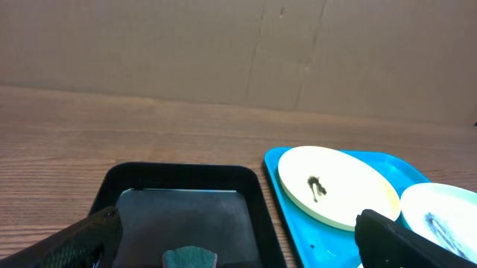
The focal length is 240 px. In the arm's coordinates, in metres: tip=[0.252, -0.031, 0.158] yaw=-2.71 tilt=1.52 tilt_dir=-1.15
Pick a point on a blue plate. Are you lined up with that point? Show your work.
Blue plate: pixel (325, 246)
Where the gripper would land, going straight down: below the image
Gap right in the image ≈ 0.137 m
Gap up in the image ≈ 0.123 m
Image right, in the arm's axes = (cos(yaw), sin(yaw)) = (cos(-2.71), sin(-2.71)) = (-0.908, -0.418)
Image up, in the arm's axes = (-sin(yaw), cos(yaw)) = (0.418, -0.908)
Move = gap right × image right + gap up × image up = 0.137 × (-0.908, -0.418) + 0.123 × (0.418, -0.908) = (-0.073, -0.169) m
New position = tip + move = (0.252, -0.031) + (-0.073, -0.169) = (0.179, -0.200) m
Distance to move = √((-0.073)² + (-0.169)²) = 0.184 m
Lined up (within 0.02 m)? 0.184 ≥ 0.02, so no
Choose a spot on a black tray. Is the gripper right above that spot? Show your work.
Black tray: pixel (189, 205)
Where the gripper would land, going straight down: below the image
Gap right in the image ≈ -0.035 m
Gap up in the image ≈ 0.159 m
Image right, in the arm's axes = (cos(yaw), sin(yaw)) = (cos(-2.71), sin(-2.71)) = (-0.908, -0.418)
Image up, in the arm's axes = (-sin(yaw), cos(yaw)) = (0.418, -0.908)
Move = gap right × image right + gap up × image up = -0.035 × (-0.908, -0.418) + 0.159 × (0.418, -0.908) = (0.098, -0.130) m
New position = tip + move = (0.252, -0.031) + (0.098, -0.130) = (0.350, -0.161) m
Distance to move = √(0.098² + (-0.130)²) = 0.163 m
Lined up (within 0.02 m)? 0.163 ≥ 0.02, so no
